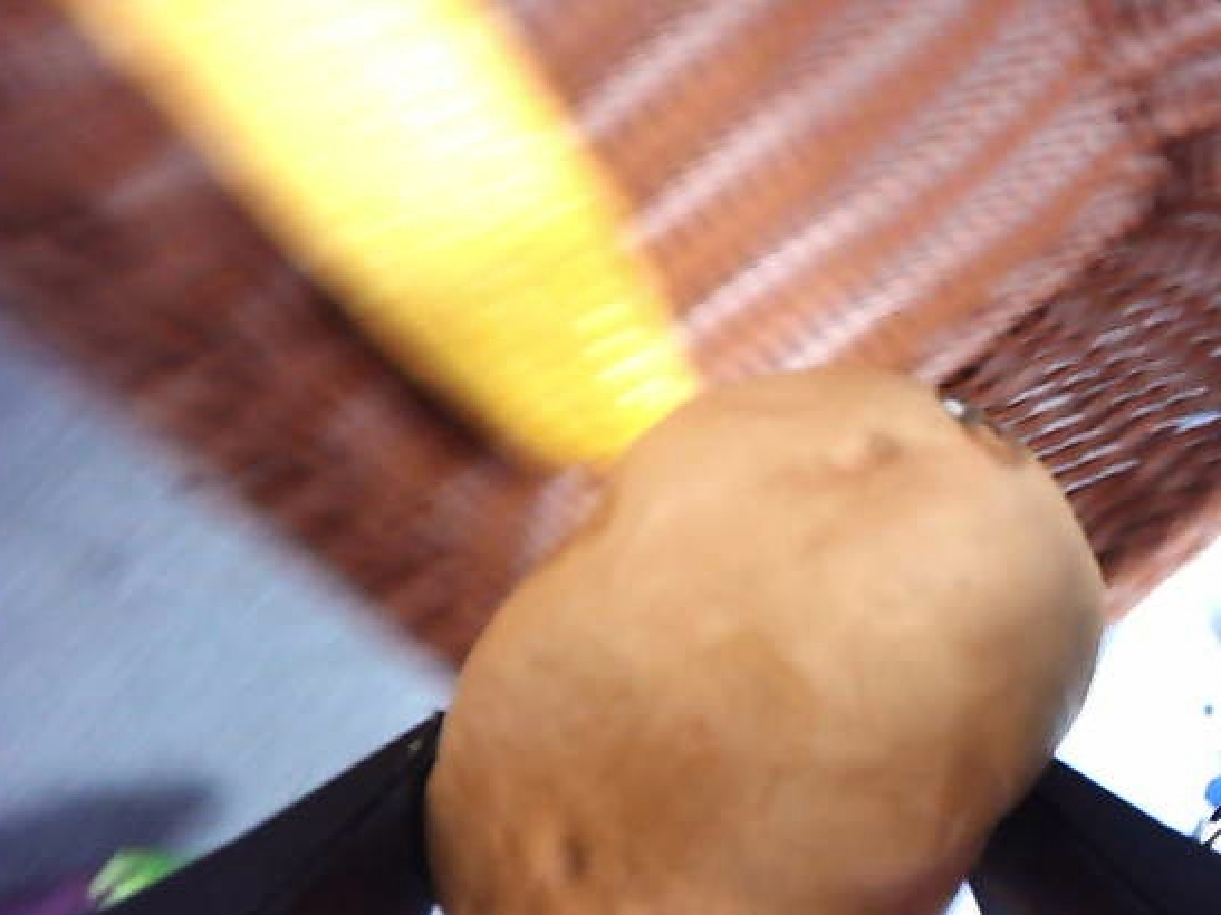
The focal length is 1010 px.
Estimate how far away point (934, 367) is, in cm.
27.9
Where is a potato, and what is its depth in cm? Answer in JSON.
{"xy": [764, 717], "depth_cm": 8.1}
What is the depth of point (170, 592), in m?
0.251
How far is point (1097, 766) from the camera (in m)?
0.393
